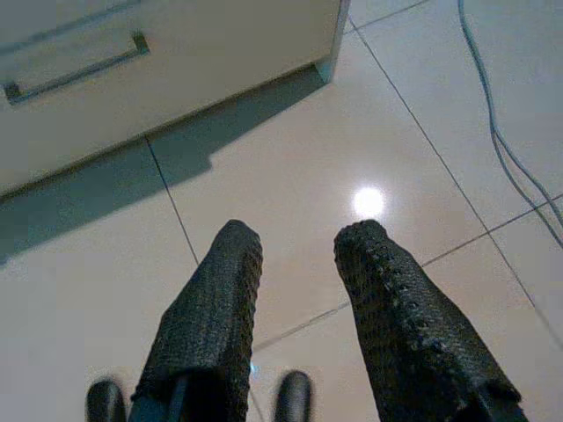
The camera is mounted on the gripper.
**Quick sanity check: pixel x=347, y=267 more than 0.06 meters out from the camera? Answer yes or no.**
yes

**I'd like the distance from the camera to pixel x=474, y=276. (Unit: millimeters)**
681 millimeters

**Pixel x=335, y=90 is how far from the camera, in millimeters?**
798 millimeters

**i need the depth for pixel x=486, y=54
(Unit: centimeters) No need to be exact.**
83 centimeters

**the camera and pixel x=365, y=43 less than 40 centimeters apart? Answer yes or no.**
no

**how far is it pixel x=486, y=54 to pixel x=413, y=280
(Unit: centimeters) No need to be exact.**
96 centimeters

